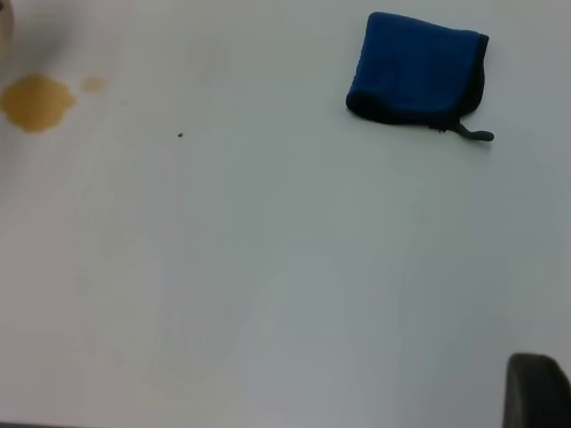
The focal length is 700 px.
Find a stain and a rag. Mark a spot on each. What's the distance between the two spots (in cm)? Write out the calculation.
Stain: at (36, 102), depth ~ 59.9 cm
Rag: at (414, 71), depth ~ 61.3 cm
Offset in the image plane ~ 32.1 cm
Depth offset = 61.3 - 59.9 = 1.4 cm
Straight-line distance = sqrt(offset in the image plane**2 + depth offset**2) = sqrt(32.1**2 + 1.4**2) = 32.1 cm
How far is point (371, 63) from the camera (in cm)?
61.6
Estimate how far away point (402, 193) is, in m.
0.56
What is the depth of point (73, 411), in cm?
46.2
